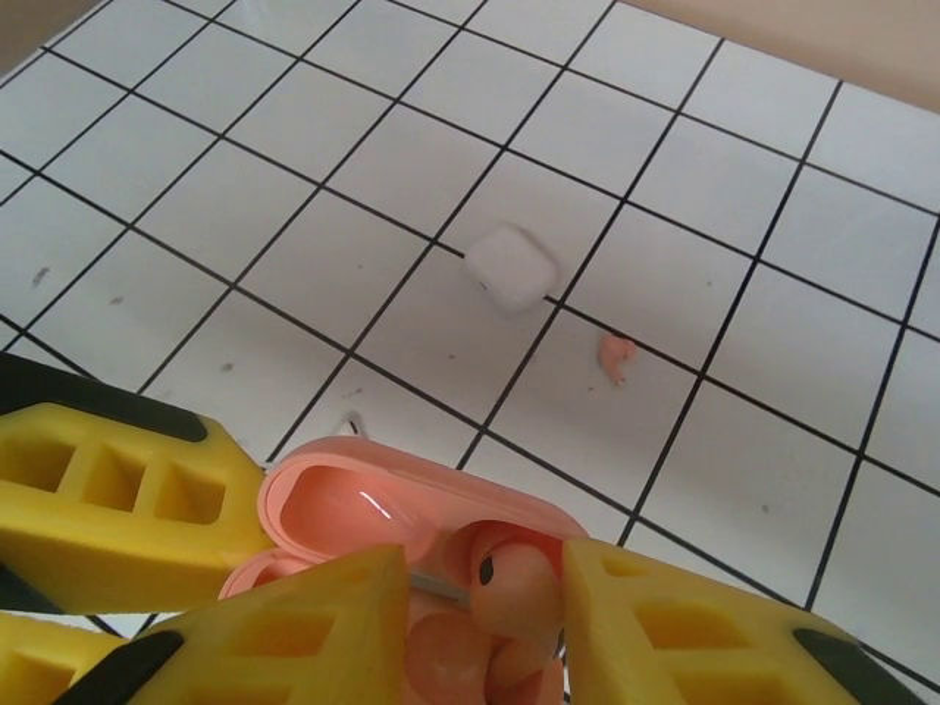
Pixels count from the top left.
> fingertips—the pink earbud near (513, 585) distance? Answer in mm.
approximately 6 millimeters
